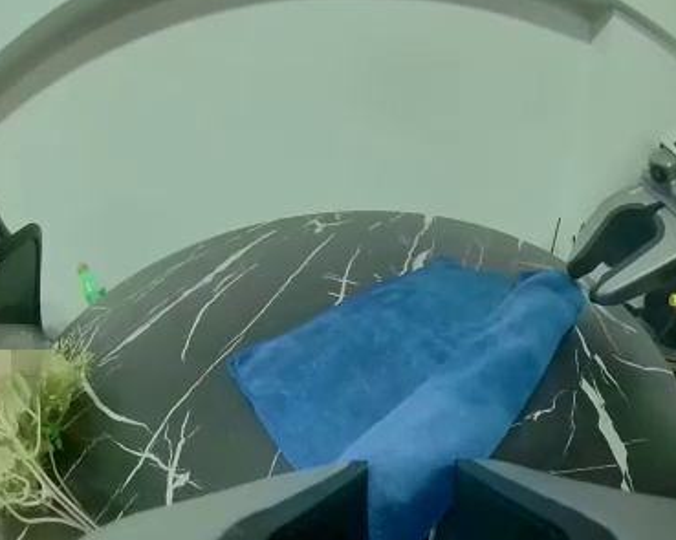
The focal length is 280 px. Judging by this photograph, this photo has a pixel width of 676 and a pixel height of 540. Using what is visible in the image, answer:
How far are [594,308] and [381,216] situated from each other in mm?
435

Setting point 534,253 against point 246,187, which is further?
point 246,187

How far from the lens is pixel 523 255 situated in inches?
14.25

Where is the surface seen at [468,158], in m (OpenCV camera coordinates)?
(0.441, -0.418, 0.910)

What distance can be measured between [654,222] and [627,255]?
0.044 meters

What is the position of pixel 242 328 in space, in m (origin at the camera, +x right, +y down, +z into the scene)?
(-0.102, 0.059, 0.290)

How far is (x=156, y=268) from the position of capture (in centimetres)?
51.6

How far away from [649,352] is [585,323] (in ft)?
0.245

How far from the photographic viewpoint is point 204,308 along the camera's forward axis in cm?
34.4

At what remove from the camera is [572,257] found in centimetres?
20.4

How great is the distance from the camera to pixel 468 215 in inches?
39.57

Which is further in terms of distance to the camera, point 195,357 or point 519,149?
point 519,149

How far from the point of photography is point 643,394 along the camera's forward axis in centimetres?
12.0

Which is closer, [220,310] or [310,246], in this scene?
[220,310]

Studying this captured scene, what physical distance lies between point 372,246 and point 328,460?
1.124 ft

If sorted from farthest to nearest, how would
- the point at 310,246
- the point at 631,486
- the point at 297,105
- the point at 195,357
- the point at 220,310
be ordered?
1. the point at 297,105
2. the point at 310,246
3. the point at 220,310
4. the point at 195,357
5. the point at 631,486

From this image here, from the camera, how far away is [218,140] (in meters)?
0.868

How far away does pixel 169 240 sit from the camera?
3.287 ft

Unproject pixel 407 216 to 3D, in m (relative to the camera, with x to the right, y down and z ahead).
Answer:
(0.142, -0.115, 0.573)

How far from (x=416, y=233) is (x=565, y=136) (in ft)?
3.145

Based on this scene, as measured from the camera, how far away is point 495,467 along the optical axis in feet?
0.213

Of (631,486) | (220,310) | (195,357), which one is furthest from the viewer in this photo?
(220,310)

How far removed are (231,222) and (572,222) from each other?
142.3cm
